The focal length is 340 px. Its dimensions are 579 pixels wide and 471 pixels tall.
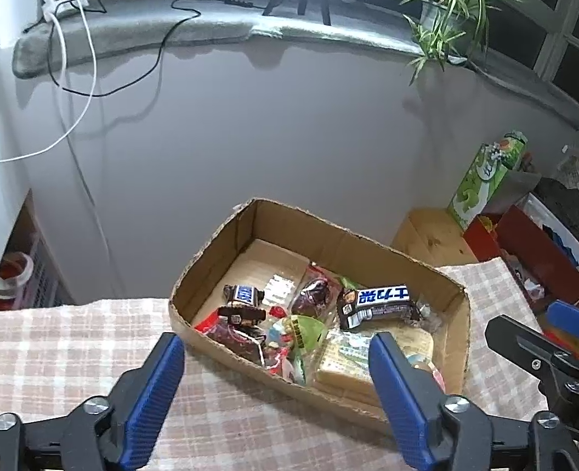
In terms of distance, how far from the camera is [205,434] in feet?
0.797

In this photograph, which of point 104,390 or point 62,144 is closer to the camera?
point 104,390

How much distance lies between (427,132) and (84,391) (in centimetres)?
81.7

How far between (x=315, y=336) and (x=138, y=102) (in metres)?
0.504

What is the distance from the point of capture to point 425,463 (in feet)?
0.202

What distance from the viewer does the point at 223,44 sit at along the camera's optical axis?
1.645 ft

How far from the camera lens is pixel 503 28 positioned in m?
1.276

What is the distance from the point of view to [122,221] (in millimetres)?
716

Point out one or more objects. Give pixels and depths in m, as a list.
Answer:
- green carton [489,179]: 0.798 m
- open cardboard box [338,236]: 0.359 m
- checked cloth [37,368]: 0.237 m

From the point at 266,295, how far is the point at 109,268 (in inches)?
25.74

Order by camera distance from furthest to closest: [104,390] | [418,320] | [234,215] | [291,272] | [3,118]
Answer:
1. [3,118]
2. [291,272]
3. [234,215]
4. [418,320]
5. [104,390]

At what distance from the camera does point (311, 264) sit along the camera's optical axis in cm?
38.8

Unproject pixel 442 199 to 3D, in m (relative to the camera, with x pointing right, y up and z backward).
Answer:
(0.458, 0.110, -0.936)

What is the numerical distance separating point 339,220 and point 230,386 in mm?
666

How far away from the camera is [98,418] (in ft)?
0.215

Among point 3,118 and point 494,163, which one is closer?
point 3,118

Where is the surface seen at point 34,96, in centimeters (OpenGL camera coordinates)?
(-46.1, 26.2, -44.7)

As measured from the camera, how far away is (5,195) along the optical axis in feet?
1.515
